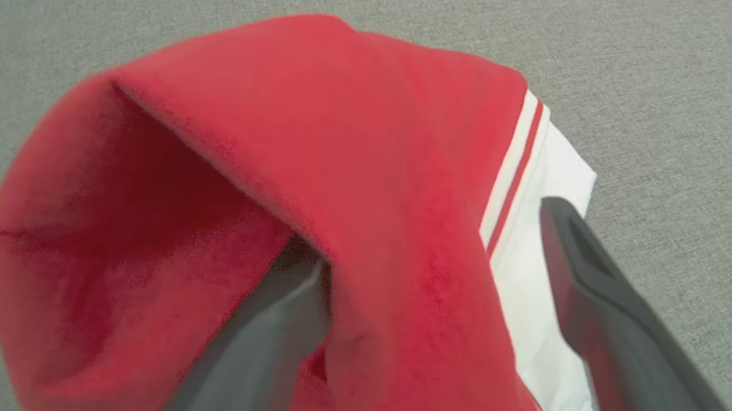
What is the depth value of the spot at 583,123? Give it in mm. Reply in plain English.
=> That's 237 millimetres.
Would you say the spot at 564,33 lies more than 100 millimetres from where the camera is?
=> Yes
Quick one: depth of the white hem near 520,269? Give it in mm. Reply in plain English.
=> That's 173 millimetres.
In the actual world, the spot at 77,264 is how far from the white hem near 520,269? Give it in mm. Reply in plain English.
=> It's about 134 millimetres.
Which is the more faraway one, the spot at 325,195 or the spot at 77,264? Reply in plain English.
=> The farther one is the spot at 77,264.
